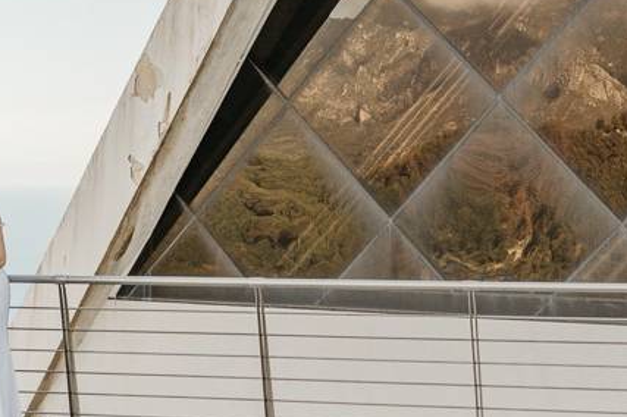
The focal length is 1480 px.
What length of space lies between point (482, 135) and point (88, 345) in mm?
4433

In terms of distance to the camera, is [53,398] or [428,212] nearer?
[428,212]

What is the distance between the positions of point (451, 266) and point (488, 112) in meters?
1.30

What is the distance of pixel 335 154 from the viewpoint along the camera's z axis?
1234 cm

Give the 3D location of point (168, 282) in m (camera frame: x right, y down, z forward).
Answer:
(-0.80, 0.41, 8.16)

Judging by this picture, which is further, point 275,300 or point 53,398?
point 53,398

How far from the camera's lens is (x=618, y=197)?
11.7m

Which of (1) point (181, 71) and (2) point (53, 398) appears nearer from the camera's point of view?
(1) point (181, 71)

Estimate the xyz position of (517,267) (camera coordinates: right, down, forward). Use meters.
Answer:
(1.64, 0.48, 11.91)

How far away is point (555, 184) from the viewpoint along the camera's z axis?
11773mm

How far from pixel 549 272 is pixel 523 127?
119 centimetres

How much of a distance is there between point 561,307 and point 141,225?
3836 mm

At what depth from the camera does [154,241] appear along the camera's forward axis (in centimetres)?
1330

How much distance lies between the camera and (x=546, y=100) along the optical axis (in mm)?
11728

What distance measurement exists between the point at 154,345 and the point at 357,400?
82.8 inches

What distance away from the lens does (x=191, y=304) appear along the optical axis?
42.8 feet

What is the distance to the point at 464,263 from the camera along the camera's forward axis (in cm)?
1209

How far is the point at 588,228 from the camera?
11753 mm

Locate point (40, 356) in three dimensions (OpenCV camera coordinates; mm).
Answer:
(-2669, 1441, 14373)

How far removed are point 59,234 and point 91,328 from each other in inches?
37.8

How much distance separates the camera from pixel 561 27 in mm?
11650
